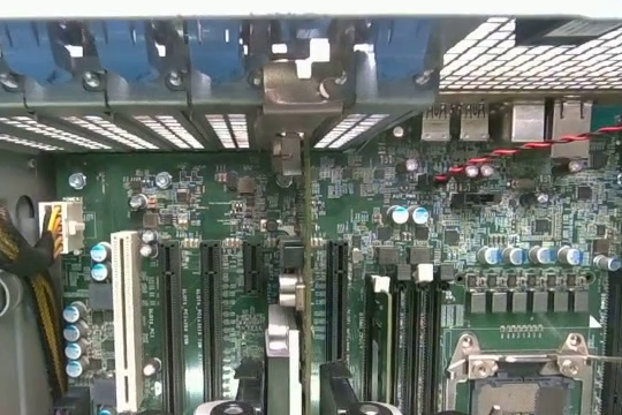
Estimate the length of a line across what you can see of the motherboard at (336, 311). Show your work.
Physical size ≈ 27.4 cm
Opposite edges: (65, 340), (608, 282)
Size in pixels = √((608 - 65)² + (340 - 282)²) = 546 px
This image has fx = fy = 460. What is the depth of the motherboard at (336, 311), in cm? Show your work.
Distance = focal length · physical size / size in pixels = 460 · 27.4 / 546 = 23.1 cm
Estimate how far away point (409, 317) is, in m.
0.226
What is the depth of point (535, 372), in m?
0.230
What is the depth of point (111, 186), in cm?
22.3
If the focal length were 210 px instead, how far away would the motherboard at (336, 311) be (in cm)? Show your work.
Distance = focal length · physical size / size in pixels = 210 · 27.4 / 546 = 10.5 cm
